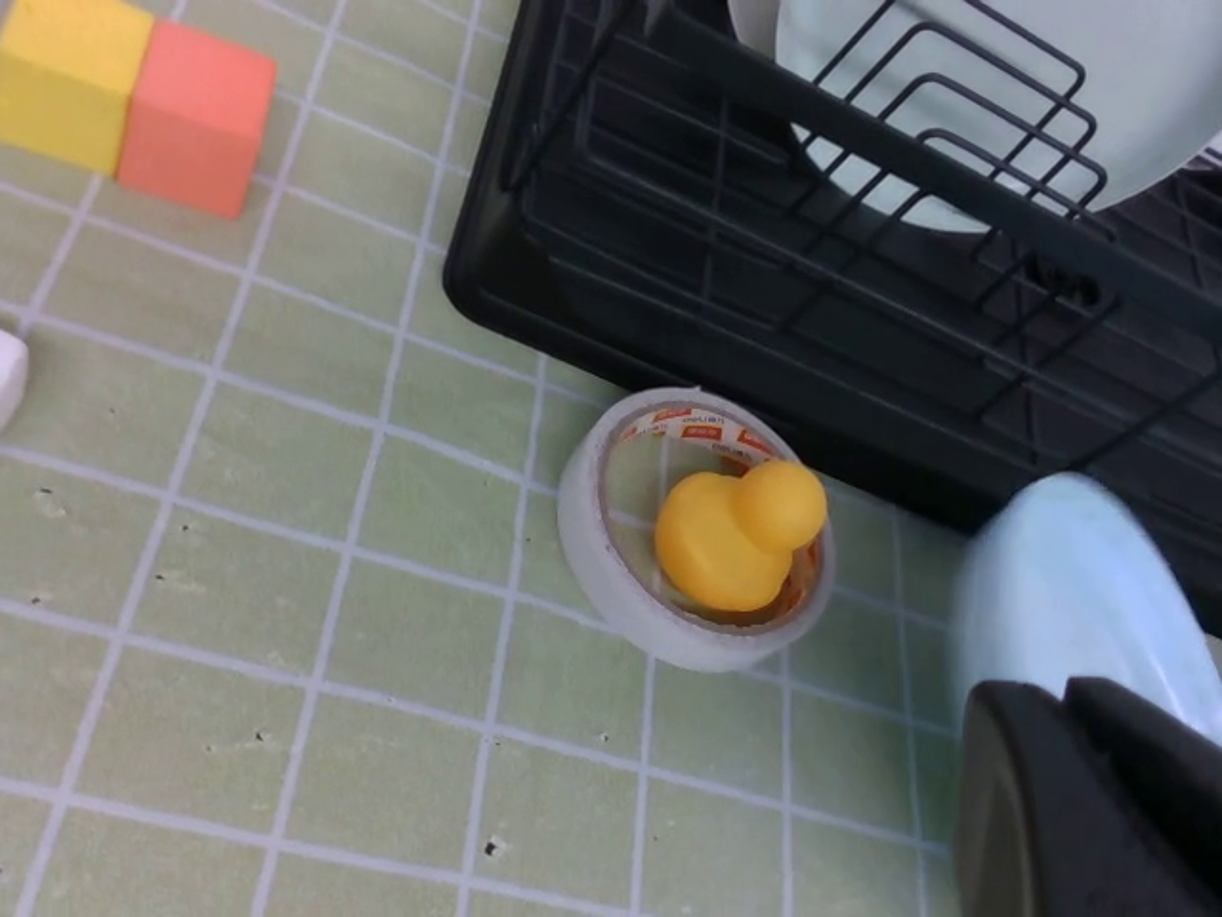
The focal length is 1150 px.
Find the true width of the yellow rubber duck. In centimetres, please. 4.3
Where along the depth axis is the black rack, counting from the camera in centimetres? 41.0
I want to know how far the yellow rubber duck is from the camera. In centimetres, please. 35.4
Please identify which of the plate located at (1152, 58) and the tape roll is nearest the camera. tape roll
